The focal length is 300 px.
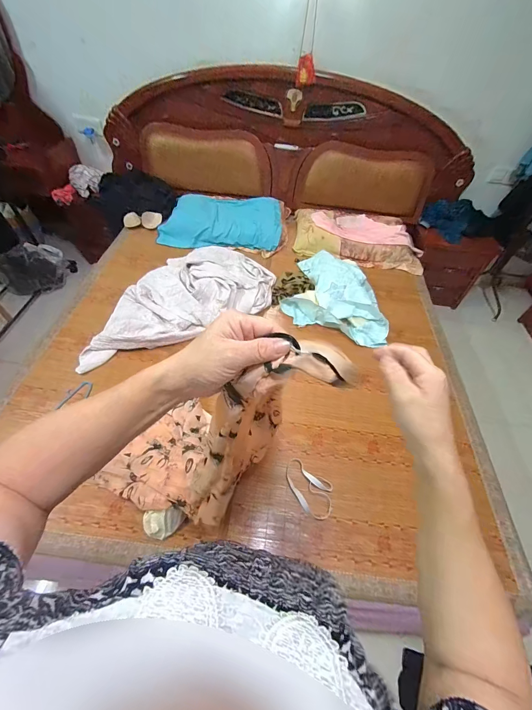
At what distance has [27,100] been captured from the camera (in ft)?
5.657

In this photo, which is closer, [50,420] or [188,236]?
[50,420]

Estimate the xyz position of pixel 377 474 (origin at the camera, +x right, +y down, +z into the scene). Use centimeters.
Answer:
(36.9, 39.8, 100.0)

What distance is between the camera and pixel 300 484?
0.977 m

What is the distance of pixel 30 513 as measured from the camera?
26.7 cm

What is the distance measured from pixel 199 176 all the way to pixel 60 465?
2123 mm

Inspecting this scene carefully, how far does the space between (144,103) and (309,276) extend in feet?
4.654

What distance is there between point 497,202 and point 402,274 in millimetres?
834

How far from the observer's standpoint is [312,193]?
6.446ft

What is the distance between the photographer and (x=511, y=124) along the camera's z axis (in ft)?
5.236

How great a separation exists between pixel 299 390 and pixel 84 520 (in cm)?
81.6

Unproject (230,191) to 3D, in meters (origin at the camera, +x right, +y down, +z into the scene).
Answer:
(-0.240, -1.103, 2.029)

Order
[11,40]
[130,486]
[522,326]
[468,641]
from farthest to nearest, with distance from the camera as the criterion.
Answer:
[522,326]
[11,40]
[130,486]
[468,641]

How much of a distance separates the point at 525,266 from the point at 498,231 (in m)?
0.344

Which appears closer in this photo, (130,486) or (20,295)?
(130,486)

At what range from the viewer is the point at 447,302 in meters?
2.094

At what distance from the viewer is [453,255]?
193.7 centimetres

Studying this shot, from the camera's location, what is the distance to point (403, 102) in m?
1.687

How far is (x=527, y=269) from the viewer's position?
196.7 centimetres

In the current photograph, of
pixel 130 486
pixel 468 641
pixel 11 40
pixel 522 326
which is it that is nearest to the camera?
pixel 468 641

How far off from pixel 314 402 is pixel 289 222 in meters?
1.272

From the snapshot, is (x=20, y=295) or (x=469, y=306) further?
(x=469, y=306)

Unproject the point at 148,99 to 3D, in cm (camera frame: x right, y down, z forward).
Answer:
(-67.7, -147.9, 174.1)
